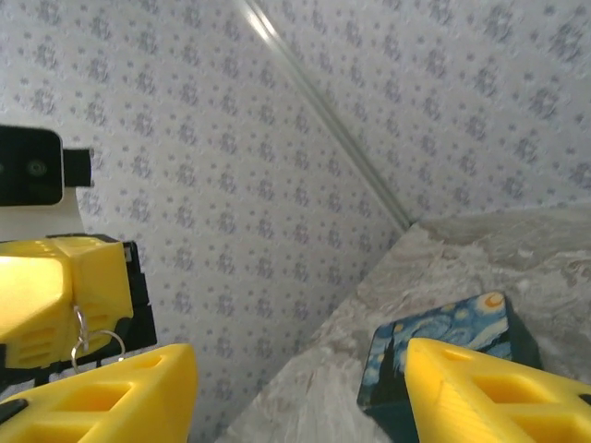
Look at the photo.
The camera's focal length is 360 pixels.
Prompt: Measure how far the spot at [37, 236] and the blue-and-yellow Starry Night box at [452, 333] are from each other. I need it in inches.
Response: 15.2 inches

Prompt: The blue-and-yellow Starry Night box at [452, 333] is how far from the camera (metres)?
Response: 0.392 metres

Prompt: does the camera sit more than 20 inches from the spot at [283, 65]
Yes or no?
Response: yes

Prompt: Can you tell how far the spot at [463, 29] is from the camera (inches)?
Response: 20.0 inches

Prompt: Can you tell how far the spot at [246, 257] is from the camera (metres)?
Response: 0.778 metres

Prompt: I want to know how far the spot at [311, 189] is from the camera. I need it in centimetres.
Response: 84.8 centimetres

